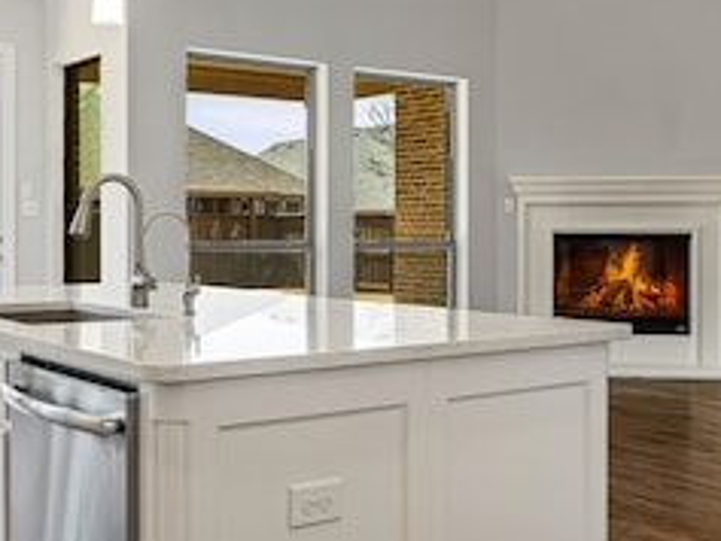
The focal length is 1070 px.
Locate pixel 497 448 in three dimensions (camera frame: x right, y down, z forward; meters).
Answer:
(0.28, 0.37, 2.26)

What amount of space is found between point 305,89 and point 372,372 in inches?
214

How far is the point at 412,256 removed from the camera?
785 cm

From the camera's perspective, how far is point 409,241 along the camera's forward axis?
7.81 metres

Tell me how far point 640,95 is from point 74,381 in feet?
21.6

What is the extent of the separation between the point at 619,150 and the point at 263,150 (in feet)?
8.82

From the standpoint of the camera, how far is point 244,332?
7.73 feet

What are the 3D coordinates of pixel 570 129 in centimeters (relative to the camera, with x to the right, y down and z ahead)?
(155, -106, 805)

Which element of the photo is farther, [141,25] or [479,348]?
[141,25]

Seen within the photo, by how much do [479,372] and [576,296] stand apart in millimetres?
6078

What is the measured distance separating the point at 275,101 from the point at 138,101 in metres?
1.12

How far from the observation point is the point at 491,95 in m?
8.11

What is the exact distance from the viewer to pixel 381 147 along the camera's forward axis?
7.69m

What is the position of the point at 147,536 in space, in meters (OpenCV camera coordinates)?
(-0.37, 0.46, 1.86)

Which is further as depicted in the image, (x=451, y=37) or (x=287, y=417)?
(x=451, y=37)

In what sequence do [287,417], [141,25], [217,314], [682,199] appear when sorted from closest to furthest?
[287,417] < [217,314] < [141,25] < [682,199]

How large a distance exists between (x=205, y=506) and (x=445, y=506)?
0.54 m

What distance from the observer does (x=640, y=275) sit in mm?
8010

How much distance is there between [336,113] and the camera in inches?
286

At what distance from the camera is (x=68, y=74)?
7257mm

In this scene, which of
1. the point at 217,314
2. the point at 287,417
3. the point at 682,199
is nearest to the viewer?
the point at 287,417

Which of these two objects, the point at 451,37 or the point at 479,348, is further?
the point at 451,37

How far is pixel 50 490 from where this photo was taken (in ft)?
7.04
